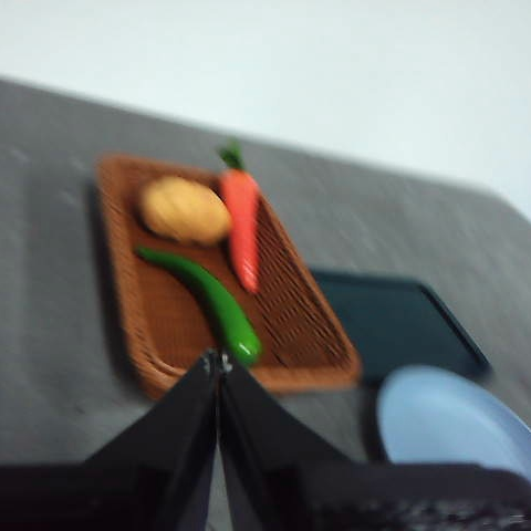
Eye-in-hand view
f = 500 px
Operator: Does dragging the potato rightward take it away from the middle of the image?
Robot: no
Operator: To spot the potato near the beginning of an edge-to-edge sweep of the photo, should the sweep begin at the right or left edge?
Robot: left
